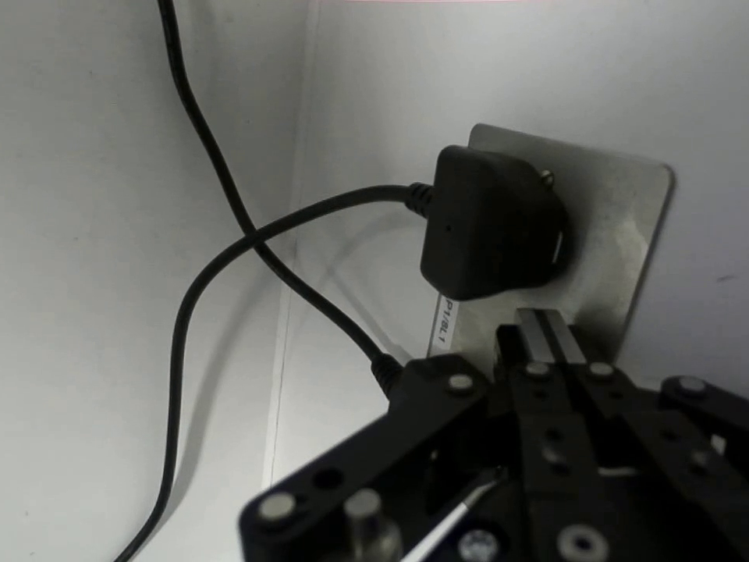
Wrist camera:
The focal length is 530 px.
Suppose the robot spins its wrist half a turn around the camera's viewing axis. Would the silvery metal wall socket then appear right or left of the blocky black plug?
Answer:
Left.
Which way, right or left, should the view swing so the shot moves off the silvery metal wall socket and onto the blocky black plug?
Answer:
Left.
